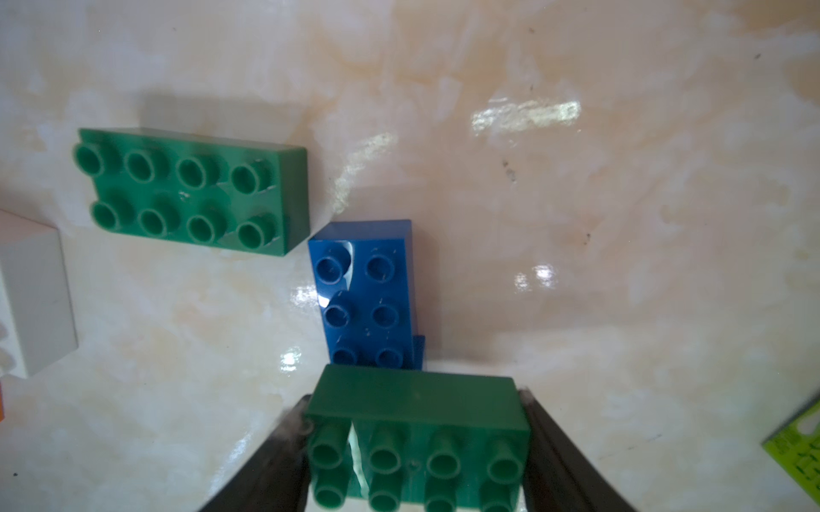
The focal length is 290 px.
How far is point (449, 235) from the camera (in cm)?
10.6
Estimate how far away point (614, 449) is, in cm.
13.3
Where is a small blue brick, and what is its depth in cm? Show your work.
Position in the image: (360, 253)
Edges: (318, 302), (414, 291)
Size in pixels = √((414 - 318)² + (302 - 291)²) = 97 px
Actual size ≈ 3.4 cm
Depth = focal length × actual size / size in pixels = 290 × 3.4 / 97 = 10.2 cm
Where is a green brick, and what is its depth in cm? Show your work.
Position in the image: (203, 190)
Edges: (185, 242), (197, 136)
Size in pixels = √((197 - 185)² + (242 - 136)²) = 107 px
Actual size ≈ 3.3 cm
Depth = focal length × actual size / size in pixels = 290 × 3.3 / 107 = 8.9 cm
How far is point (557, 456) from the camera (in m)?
0.072
